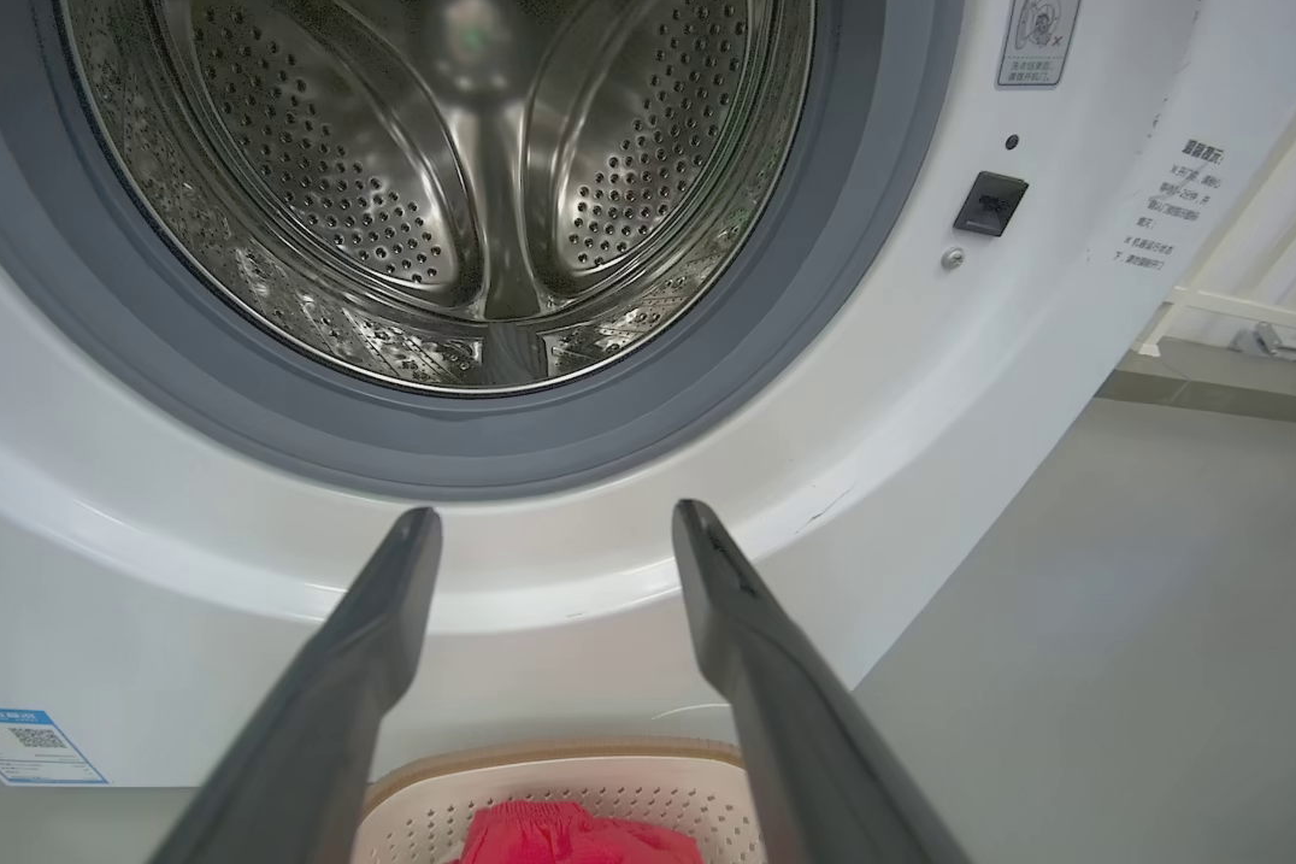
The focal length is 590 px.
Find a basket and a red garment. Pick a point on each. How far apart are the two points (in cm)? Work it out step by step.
Basket: at (663, 781), depth ≈ 36.3 cm
Red garment: at (523, 832), depth ≈ 30.7 cm
Gap across the image ≈ 8.3 cm
Depth gap = 36.3 − 30.7 = 5.6 cm
Straight-line distance = √(gap across the image² + depth gap²) = √(8.3² + 5.6²) = 10.0 cm
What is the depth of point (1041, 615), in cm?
64.9
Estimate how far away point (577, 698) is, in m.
0.360
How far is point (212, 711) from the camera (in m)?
0.327
